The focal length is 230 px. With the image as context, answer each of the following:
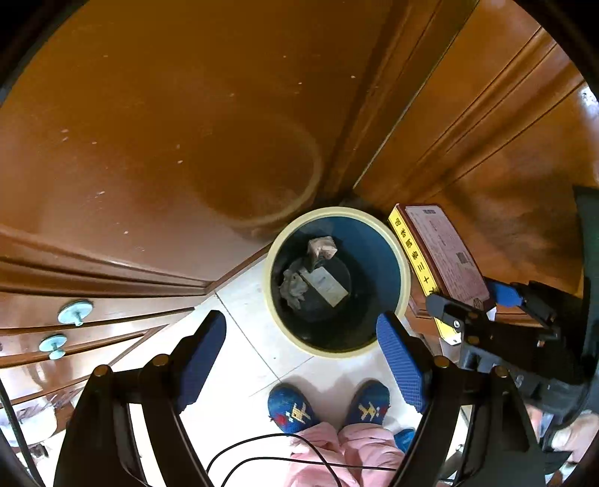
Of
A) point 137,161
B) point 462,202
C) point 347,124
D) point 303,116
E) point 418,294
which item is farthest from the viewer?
point 418,294

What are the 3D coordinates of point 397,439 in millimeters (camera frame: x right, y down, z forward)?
(310, 577, 487)

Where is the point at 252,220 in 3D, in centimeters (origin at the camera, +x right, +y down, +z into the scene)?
(-5.2, -3.8, 26.2)

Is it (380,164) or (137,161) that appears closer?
(137,161)

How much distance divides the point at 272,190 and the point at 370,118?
0.12 meters

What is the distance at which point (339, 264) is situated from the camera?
0.53 meters

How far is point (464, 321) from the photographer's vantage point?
109mm

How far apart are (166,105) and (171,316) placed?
0.41 meters

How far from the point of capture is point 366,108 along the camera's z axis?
0.17 metres

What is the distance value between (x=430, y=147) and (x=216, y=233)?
25.1 centimetres

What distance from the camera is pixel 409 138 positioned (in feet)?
0.74

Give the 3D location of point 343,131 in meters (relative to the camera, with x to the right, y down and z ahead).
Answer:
(0.042, -0.112, 0.189)

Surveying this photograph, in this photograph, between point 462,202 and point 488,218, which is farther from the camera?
point 462,202

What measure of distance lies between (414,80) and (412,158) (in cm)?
11.0

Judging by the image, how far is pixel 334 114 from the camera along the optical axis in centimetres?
15.1

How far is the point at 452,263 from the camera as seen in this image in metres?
0.15

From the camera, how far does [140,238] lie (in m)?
0.13

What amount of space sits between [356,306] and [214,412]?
48.6 centimetres

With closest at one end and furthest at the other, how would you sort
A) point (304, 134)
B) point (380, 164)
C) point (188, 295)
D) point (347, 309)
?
1. point (304, 134)
2. point (380, 164)
3. point (188, 295)
4. point (347, 309)

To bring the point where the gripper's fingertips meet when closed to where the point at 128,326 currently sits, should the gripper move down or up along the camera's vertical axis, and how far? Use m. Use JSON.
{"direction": "down", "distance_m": 0.067}

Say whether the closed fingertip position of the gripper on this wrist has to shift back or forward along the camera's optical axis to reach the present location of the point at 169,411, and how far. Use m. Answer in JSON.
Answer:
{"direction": "back", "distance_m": 0.082}

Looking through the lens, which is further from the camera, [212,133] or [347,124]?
[347,124]

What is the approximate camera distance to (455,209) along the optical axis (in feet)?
0.74

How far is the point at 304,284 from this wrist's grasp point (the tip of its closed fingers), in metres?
0.39

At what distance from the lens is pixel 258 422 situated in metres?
0.50

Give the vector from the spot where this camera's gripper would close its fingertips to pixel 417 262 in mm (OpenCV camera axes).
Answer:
(94, -28, 33)

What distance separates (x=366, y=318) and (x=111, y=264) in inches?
16.55
